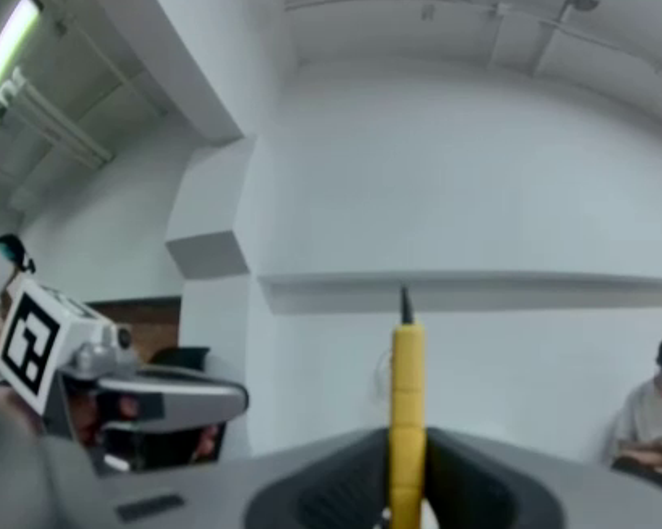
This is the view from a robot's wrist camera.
<question>Is pixel (243, 163) further away from the camera than the knife at (406, 452)?</question>
<answer>yes</answer>
<question>Along the viewing direction, how far away is pixel (565, 329)?</question>
<answer>30.9 inches</answer>
<question>I'd like the distance from the camera to pixel (506, 120).</question>
<answer>43.0 inches</answer>
